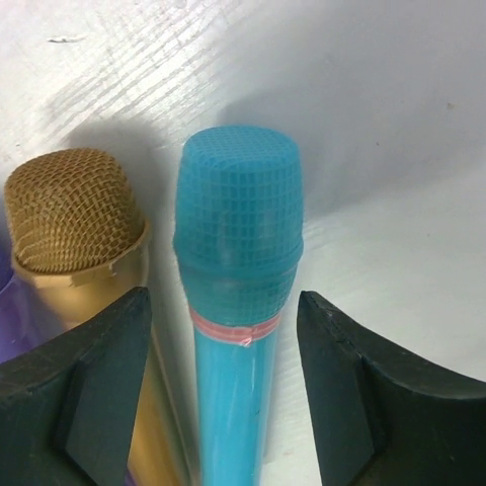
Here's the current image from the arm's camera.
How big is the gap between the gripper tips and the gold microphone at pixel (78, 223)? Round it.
0.05m
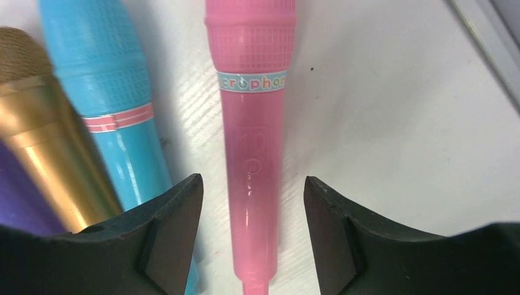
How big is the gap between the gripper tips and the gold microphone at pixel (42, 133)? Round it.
0.13m
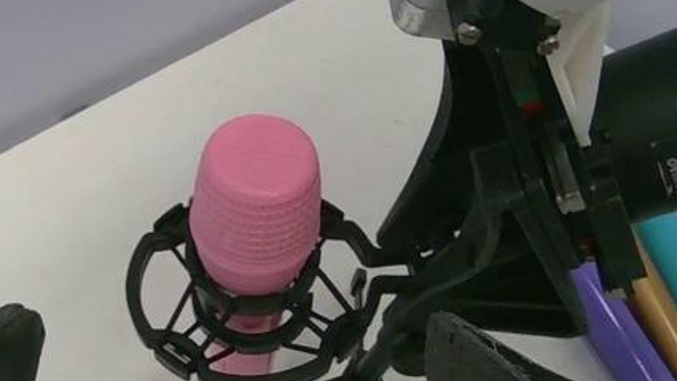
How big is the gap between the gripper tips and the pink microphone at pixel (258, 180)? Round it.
0.08m
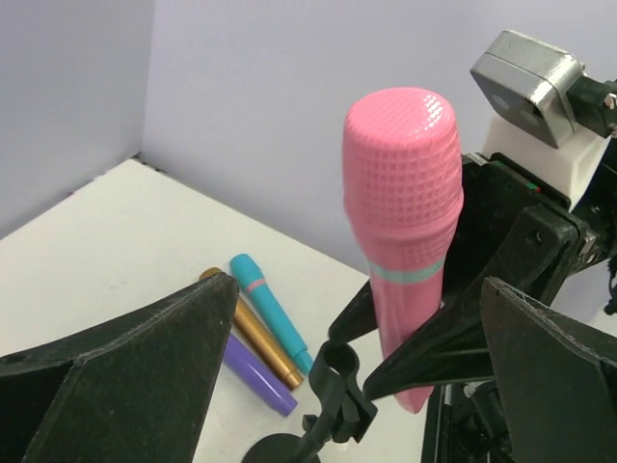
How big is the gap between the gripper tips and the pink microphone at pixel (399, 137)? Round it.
0.05m
